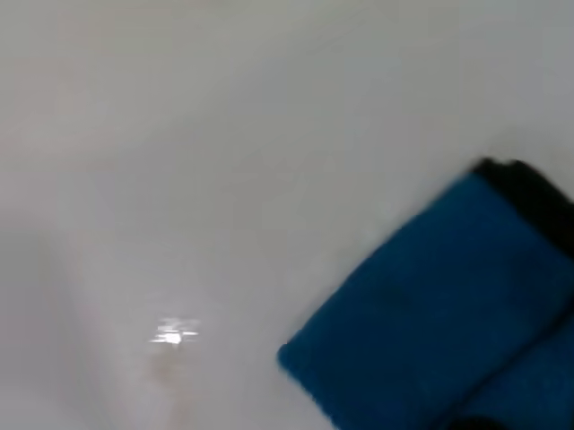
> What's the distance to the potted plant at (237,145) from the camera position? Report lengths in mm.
No potted plant visible
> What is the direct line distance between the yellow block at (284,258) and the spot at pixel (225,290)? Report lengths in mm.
No yellow block in this image
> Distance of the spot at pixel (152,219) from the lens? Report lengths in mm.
199
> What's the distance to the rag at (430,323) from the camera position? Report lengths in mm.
189
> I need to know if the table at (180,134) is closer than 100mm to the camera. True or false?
False
